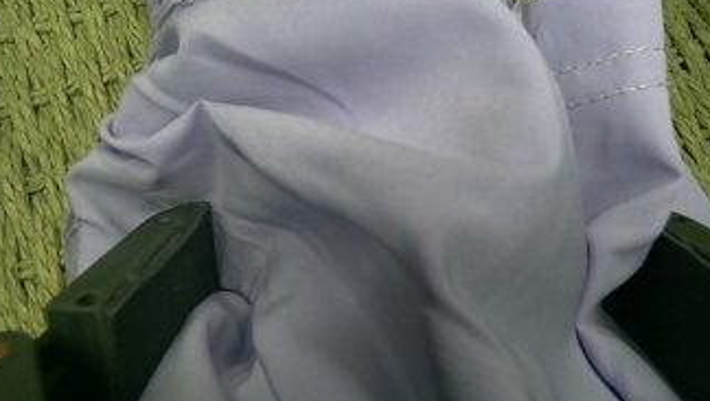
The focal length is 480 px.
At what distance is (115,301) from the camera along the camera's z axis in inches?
2.52

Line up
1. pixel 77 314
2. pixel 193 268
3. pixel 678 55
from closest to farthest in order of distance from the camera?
pixel 77 314 → pixel 193 268 → pixel 678 55

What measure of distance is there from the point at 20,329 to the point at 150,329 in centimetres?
8.4

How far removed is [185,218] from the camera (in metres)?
0.086

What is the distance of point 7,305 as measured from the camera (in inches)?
5.07

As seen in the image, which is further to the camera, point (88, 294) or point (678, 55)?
point (678, 55)

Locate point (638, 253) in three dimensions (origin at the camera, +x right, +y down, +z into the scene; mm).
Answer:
(49, 9, 81)

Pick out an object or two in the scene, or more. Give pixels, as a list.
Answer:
- lilac cloth [388,156]

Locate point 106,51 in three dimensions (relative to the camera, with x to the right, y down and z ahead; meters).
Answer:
(-0.077, -0.046, 0.147)

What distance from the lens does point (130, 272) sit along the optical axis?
0.229 feet

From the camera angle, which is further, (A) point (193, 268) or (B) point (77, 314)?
(A) point (193, 268)

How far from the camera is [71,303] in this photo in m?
0.063

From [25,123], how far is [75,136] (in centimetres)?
1.6

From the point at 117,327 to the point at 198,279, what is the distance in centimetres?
2.4

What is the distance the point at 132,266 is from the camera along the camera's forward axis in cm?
7.1

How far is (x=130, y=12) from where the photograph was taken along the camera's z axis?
0.150 m

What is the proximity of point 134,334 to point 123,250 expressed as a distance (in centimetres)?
1.5

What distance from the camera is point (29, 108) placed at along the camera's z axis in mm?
142
